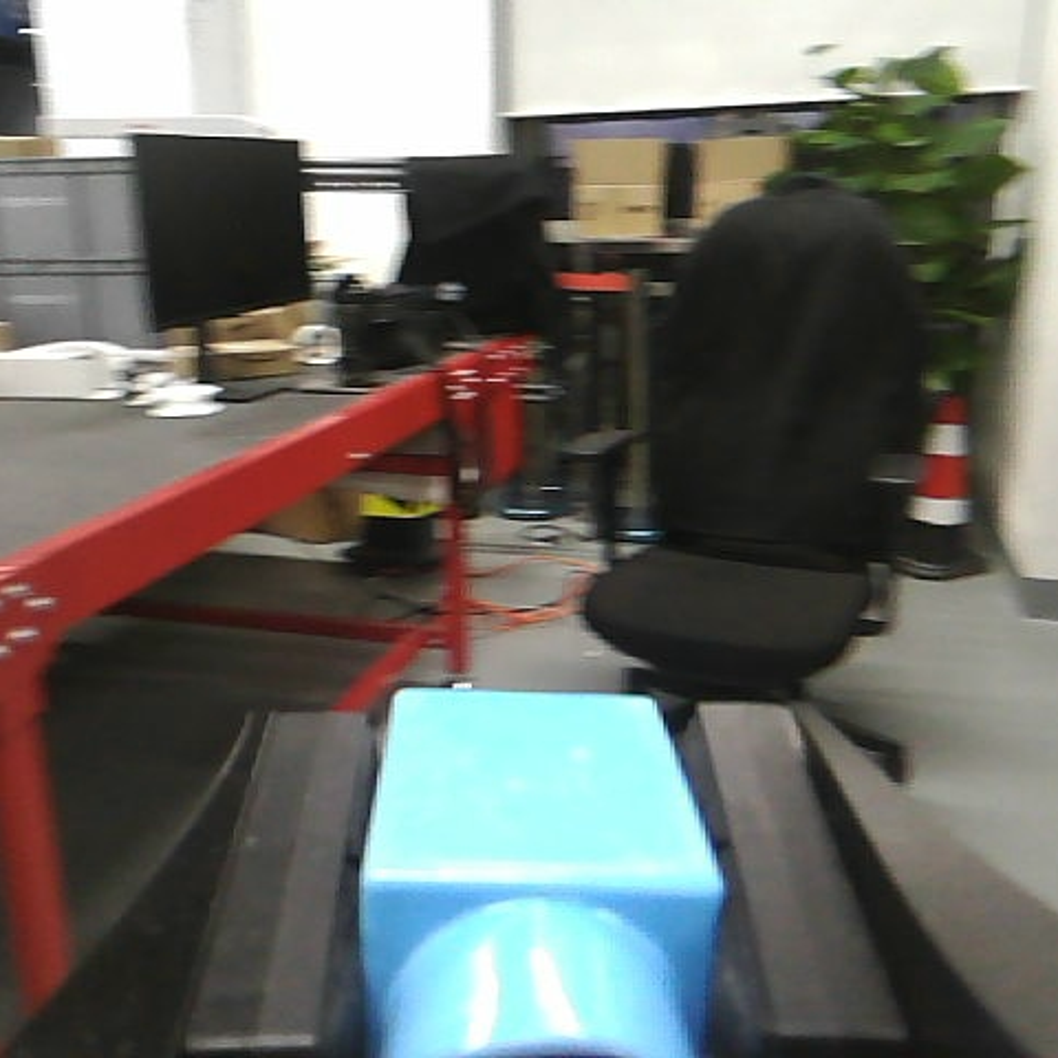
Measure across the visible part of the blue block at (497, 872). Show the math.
True size ≈ 2.8 cm
Edge pixels: (360, 872), (724, 872)
Size in the image = 724 - 360 = 364 px
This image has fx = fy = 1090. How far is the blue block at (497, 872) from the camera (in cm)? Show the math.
Distance = focal length × true size / size in the image = 1090 × 2.8 / 364 = 8.4 cm
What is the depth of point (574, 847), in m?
0.086
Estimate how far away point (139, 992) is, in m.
0.075
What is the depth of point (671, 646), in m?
1.819
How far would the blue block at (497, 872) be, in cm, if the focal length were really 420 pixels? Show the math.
Distance = focal length × true size / size in the image = 420 × 2.8 / 364 = 3.2 cm
